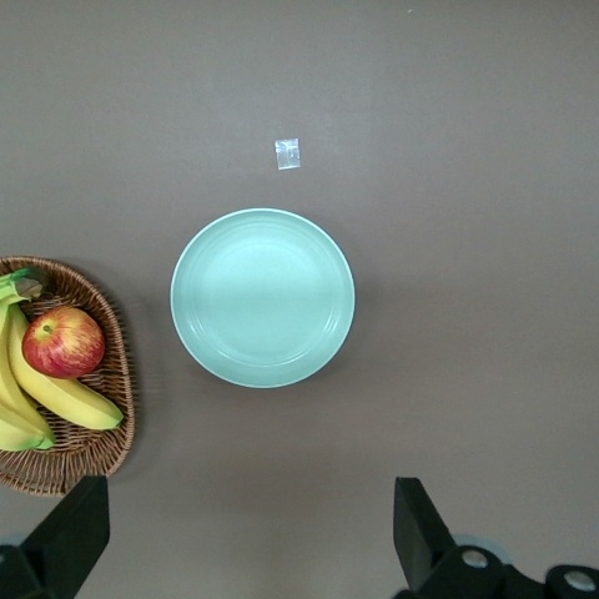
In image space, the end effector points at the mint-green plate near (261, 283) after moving up.
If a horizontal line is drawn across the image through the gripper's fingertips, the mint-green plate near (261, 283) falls above it.
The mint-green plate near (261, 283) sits 53.7 centimeters from the camera.
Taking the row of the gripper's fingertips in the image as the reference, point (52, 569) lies below it.
